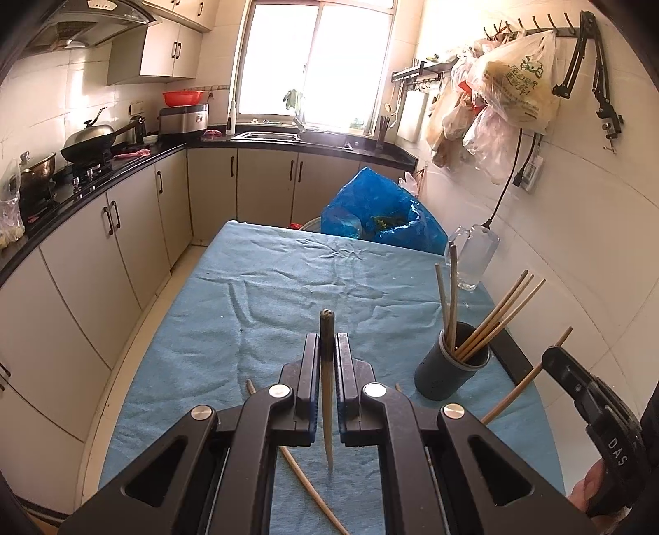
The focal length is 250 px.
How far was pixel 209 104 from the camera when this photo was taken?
1506 millimetres

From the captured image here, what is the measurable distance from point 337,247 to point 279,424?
555 mm

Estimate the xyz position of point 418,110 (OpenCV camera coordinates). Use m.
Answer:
(0.571, -1.036, 1.267)

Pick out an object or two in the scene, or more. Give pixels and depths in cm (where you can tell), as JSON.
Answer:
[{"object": "glass mug", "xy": [473, 259]}, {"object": "blue cloth", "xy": [263, 296], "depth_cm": 43.9}, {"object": "dark holder", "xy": [451, 364], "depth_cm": 27.6}, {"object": "dark-tipped chopstick", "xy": [326, 395]}]

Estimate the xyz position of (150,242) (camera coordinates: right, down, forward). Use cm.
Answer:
(-94.6, -17.7, 111.4)

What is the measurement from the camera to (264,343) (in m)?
0.361

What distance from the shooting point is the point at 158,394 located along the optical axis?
0.822 feet

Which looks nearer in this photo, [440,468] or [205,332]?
[440,468]

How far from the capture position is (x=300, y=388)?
81 mm

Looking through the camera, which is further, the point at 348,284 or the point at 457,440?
the point at 348,284

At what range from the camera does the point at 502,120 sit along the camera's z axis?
0.533 metres

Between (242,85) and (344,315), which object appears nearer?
(344,315)

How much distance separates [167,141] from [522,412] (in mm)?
1971

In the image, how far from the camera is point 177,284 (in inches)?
54.59

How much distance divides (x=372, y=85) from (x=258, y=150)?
43.34 inches

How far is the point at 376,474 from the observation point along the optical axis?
0.229 m

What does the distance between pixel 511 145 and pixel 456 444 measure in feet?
2.819

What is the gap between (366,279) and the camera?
0.531m
